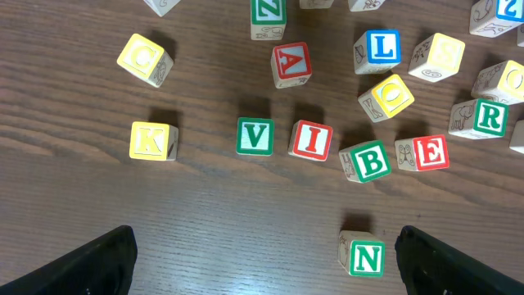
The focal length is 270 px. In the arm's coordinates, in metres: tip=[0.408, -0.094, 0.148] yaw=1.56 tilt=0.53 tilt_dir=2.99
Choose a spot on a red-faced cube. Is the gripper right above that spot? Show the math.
Red-faced cube: at (309, 142)
Spot straight below the gripper: (249, 195)
Gap right in the image ≈ 0.050 m
Gap up in the image ≈ 0.047 m
Image right, in the arm's axes = (cos(yaw), sin(yaw)) = (cos(1.56), sin(1.56)) = (0.011, 1.000)
Image up, in the arm's axes = (-sin(yaw), cos(yaw)) = (-1.000, 0.011)
Move = gap right × image right + gap up × image up = 0.050 × (0.011, 1.000) + 0.047 × (-1.000, 0.011) = (-0.046, 0.051) m
New position = tip + move = (0.408, -0.094) + (-0.046, 0.051) = (0.362, -0.043) m
Distance to move = √((-0.046)² + 0.051²) = 0.069 m
Lined up (within 0.02 m)? 0.069 ≥ 0.02, so no
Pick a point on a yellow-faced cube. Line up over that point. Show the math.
Yellow-faced cube: at (153, 147)
Spot straight below the gripper: (249, 195)
Gap right in the image ≈ -0.079 m
Gap up in the image ≈ 0.042 m
Image right, in the arm's axes = (cos(yaw), sin(yaw)) = (cos(1.56), sin(1.56)) = (0.011, 1.000)
Image up, in the arm's axes = (-sin(yaw), cos(yaw)) = (-1.000, 0.011)
Move = gap right × image right + gap up × image up = -0.079 × (0.011, 1.000) + 0.042 × (-1.000, 0.011) = (-0.043, -0.079) m
New position = tip + move = (0.408, -0.094) + (-0.043, -0.079) = (0.365, -0.173) m
Distance to move = √((-0.043)² + (-0.079)²) = 0.090 m
Lined up to begin with (within 0.02 m)? 0.090 ≥ 0.02, so no
